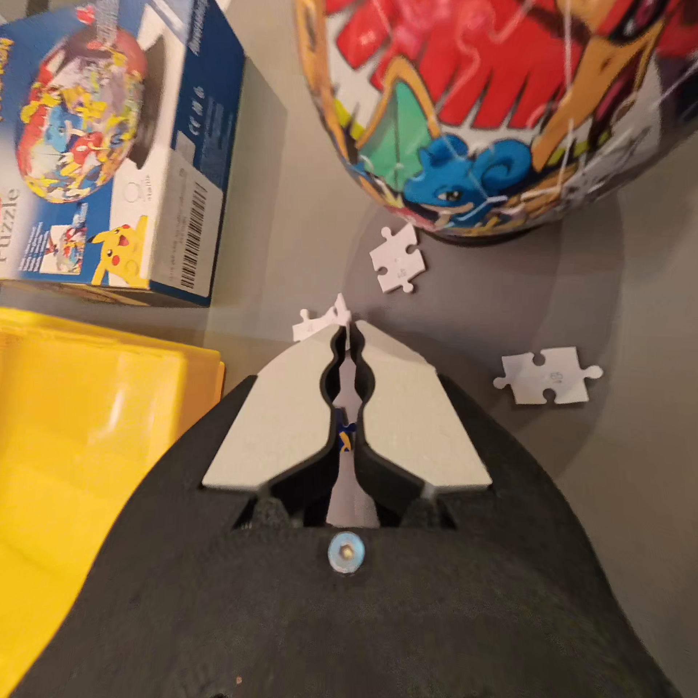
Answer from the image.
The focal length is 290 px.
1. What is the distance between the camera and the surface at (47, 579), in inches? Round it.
9in.
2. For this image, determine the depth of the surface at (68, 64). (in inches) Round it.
8in.
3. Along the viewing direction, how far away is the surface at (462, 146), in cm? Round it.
7cm.
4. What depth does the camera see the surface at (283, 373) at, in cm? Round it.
9cm.
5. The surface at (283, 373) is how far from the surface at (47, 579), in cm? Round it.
30cm.
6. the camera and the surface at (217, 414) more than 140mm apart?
No.
